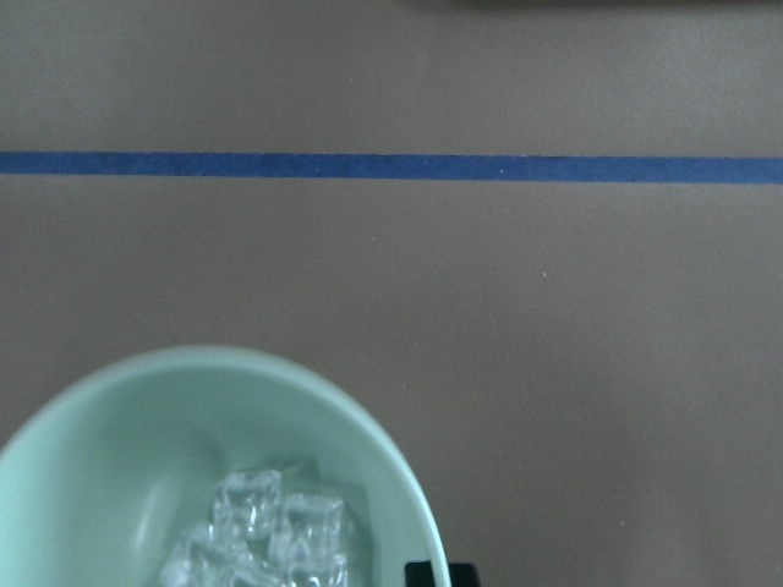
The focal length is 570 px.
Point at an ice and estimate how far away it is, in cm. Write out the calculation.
Position in the image: (248, 495)
Endpoints: (244, 538), (248, 473)
Size in pixels = sqrt((248 - 244)^2 + (538 - 473)^2) = 65 px
Physical size ≈ 2.0 cm
Distance = focal length * physical size / size in pixels = 570 * 2.0 / 65 = 17.5 cm
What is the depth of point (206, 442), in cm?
18.4
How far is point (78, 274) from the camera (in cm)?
22.3
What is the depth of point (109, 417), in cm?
17.2
